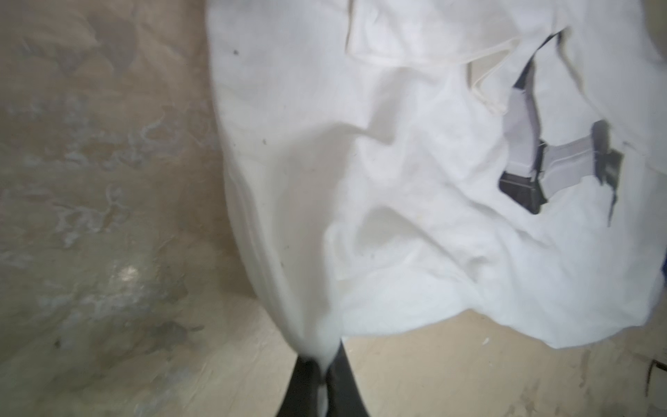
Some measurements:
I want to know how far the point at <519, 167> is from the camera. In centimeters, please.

18.5 cm

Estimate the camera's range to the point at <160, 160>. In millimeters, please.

98 mm

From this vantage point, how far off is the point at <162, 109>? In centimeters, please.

9.6 cm

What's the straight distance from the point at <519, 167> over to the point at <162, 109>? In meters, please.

0.241 m

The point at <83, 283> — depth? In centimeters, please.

9.1 cm

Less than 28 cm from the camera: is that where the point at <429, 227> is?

yes

